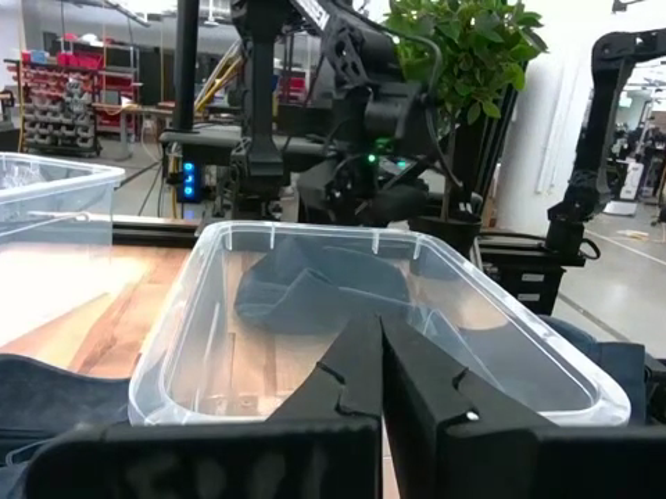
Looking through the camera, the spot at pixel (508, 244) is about 0.97 meters away.
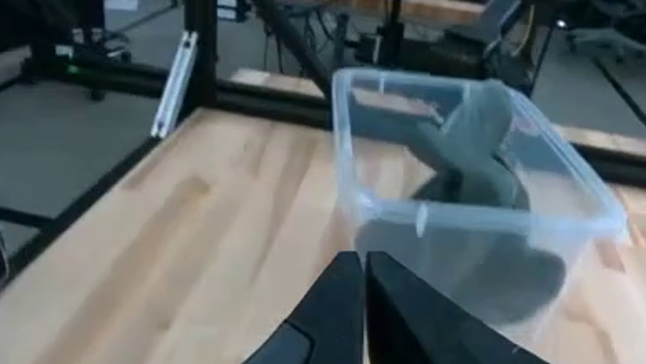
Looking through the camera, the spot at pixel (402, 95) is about 0.53 meters away.
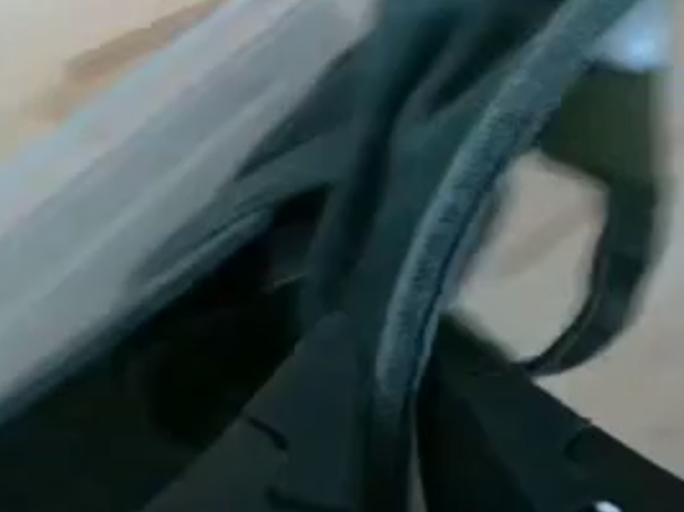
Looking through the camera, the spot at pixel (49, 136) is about 0.32 meters away.
